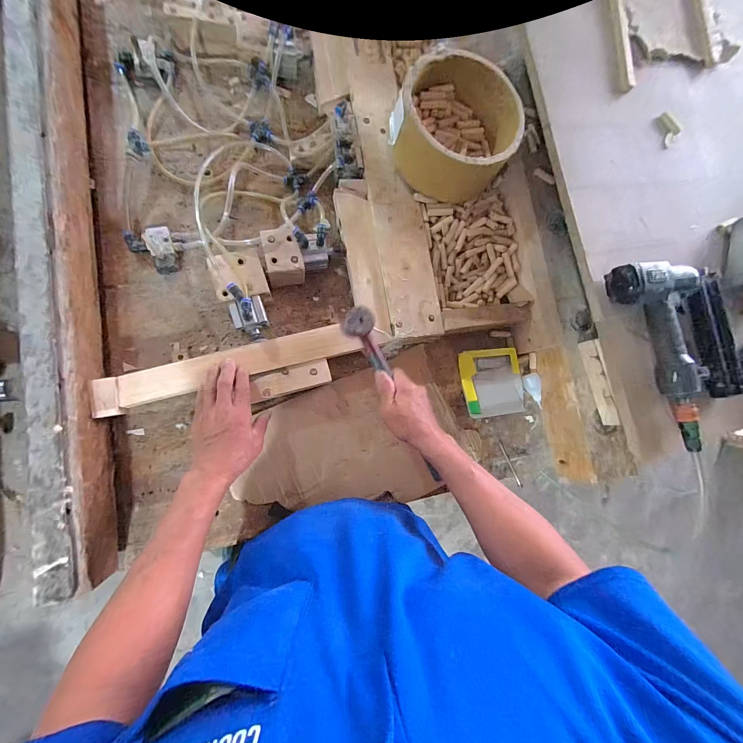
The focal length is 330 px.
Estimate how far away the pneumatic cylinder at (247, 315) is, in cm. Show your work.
Endpoints: (233, 282), (252, 339)
True size ≈ 10.0 cm
Apparent size = sqrt((252 - 233)^2 + (339 - 282)^2) = 60 px
Distance = focal length * true size / apparent size = 330 * 10.0 / 60 = 55.0 cm
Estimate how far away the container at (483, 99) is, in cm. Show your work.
Endpoints: (456, 49), (456, 203)
True size ≈ 28.3 cm
Apparent size = 203 - 49 = 154 px
Distance = focal length * true size / apparent size = 330 * 28.3 / 154 = 60.6 cm
